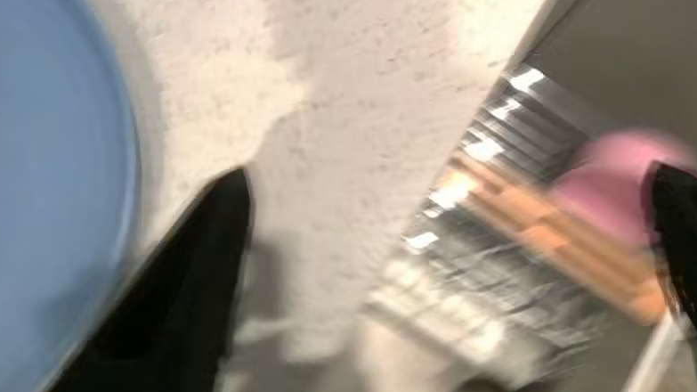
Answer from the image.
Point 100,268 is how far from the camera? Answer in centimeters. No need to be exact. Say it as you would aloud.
Twenty-one centimetres.

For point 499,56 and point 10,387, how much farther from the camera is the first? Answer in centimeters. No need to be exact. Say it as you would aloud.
Four centimetres.

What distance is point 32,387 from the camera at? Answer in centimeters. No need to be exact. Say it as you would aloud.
Twenty centimetres.

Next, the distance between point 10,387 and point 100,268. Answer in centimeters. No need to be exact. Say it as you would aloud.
Five centimetres.

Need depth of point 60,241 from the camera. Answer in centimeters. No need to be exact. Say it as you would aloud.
Twenty-one centimetres.

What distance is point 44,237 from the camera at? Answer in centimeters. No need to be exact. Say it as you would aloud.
Twenty-one centimetres.

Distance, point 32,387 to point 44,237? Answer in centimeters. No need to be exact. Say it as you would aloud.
Five centimetres.

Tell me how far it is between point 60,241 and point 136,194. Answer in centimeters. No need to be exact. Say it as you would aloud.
Three centimetres.

